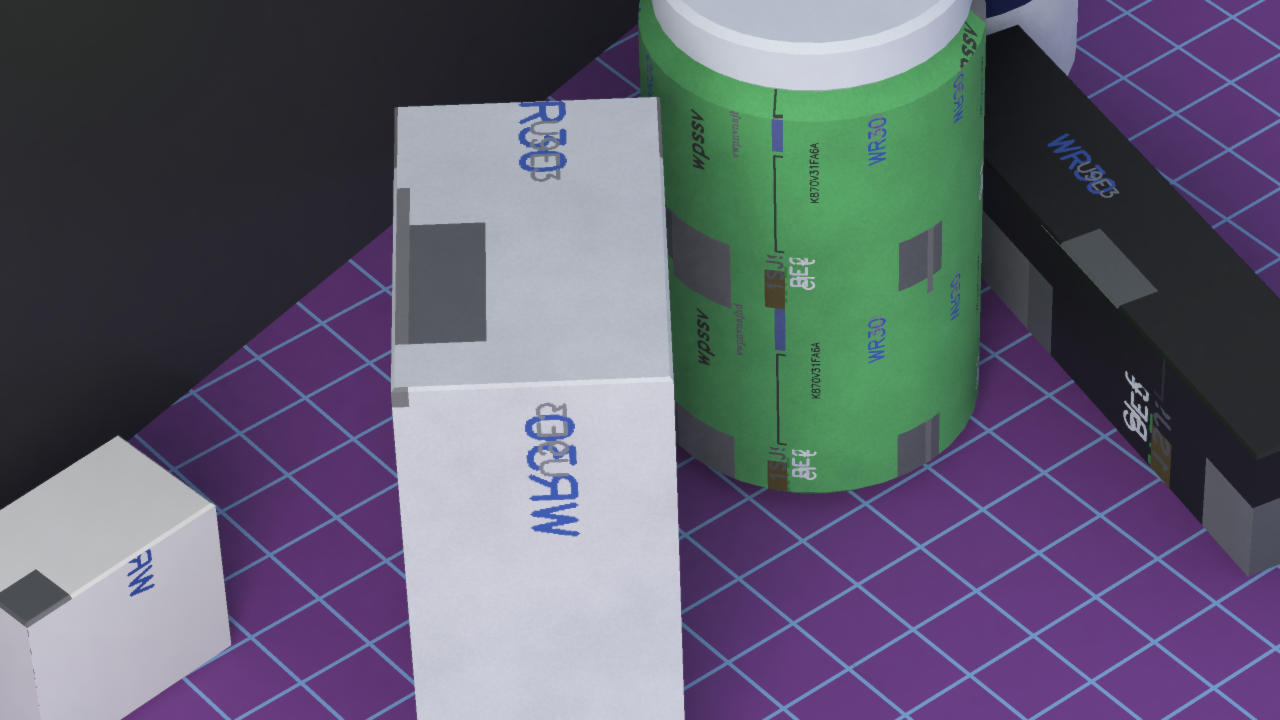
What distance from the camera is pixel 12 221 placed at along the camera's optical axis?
128.7 cm

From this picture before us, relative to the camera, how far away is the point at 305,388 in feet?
4.53

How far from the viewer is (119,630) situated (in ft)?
4.17

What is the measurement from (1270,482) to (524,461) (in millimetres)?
229

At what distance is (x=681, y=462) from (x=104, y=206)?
166mm

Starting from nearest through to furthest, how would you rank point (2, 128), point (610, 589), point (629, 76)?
point (610, 589), point (2, 128), point (629, 76)

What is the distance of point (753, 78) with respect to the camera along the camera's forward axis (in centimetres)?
125.4

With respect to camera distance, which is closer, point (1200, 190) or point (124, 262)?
point (124, 262)

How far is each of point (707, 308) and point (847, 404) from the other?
0.04 meters

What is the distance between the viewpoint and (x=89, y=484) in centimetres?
128.1

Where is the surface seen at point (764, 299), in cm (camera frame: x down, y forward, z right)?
(-1.5, 129.5, 3.1)

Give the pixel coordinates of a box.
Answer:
(1133, 297)

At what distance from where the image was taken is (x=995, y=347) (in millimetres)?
1386

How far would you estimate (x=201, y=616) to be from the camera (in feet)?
4.24

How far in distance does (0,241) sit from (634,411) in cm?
21.1

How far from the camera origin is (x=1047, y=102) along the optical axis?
1.40m

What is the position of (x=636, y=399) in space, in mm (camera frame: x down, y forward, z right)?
(9, 1151, -1)

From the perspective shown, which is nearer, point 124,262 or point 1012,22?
point 124,262
